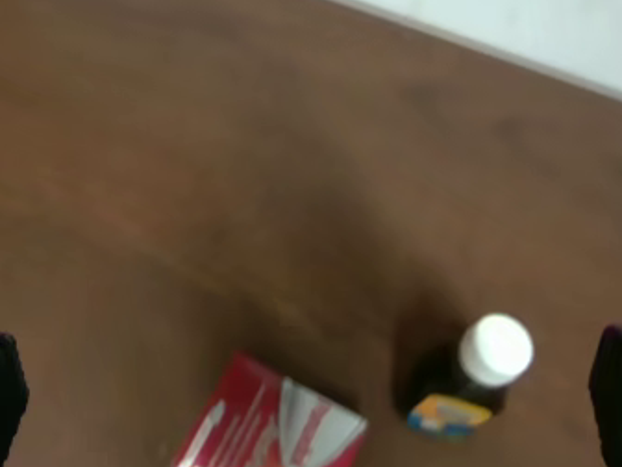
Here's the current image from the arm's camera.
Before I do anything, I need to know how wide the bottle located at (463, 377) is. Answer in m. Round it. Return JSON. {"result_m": 0.04}
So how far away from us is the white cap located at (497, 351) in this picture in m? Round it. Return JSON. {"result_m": 0.29}
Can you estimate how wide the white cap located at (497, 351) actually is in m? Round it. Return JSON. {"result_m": 0.04}
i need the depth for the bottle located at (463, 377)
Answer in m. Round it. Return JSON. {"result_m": 0.30}
